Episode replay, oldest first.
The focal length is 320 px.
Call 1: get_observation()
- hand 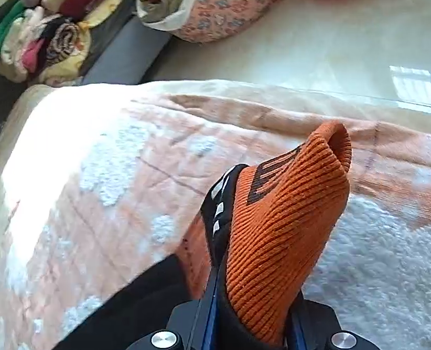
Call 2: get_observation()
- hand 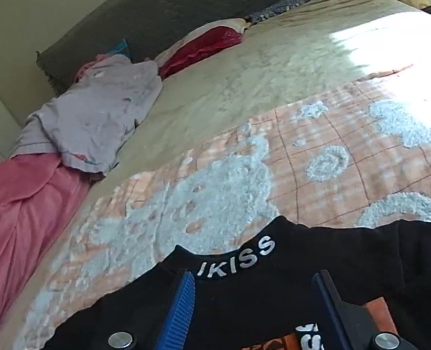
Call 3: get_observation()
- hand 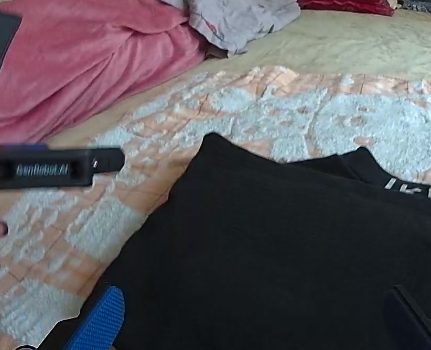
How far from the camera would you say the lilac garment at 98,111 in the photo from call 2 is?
106.3 centimetres
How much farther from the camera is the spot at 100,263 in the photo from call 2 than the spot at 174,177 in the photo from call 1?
29.3 centimetres
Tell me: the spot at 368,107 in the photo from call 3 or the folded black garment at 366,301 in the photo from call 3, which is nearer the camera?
the folded black garment at 366,301 in the photo from call 3
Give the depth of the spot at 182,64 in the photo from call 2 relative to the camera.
150.2 centimetres
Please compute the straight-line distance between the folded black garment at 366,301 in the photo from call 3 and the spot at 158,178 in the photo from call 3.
25.6 centimetres
